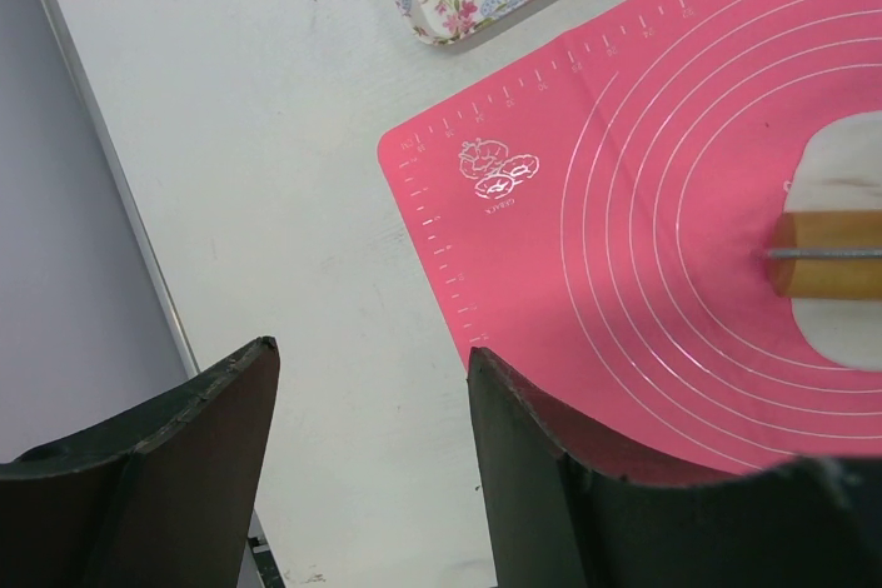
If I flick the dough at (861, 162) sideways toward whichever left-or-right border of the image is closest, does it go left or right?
Right
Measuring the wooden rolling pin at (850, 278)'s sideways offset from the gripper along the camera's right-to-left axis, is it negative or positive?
Negative
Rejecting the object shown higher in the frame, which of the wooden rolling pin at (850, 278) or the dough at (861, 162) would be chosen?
The wooden rolling pin
